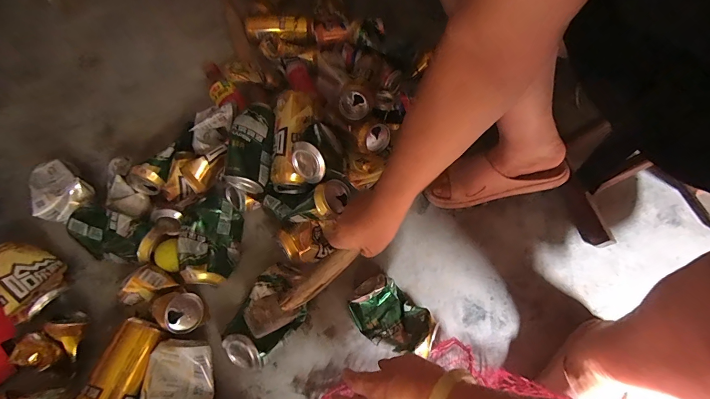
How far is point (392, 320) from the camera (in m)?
0.486
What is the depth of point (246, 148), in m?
0.529
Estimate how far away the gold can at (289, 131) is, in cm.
55.4
